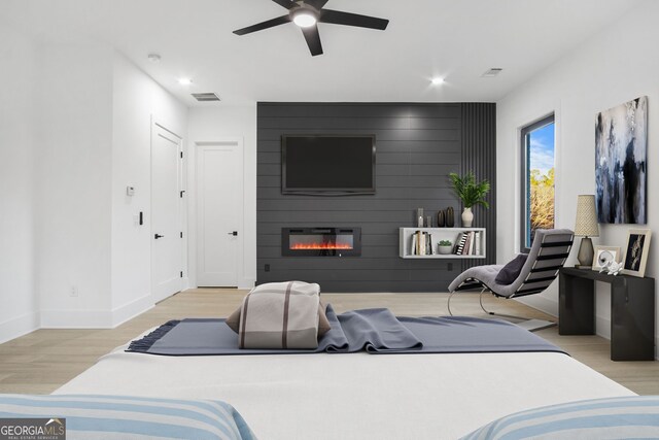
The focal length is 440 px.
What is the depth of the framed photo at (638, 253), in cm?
337.5
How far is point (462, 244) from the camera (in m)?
6.176
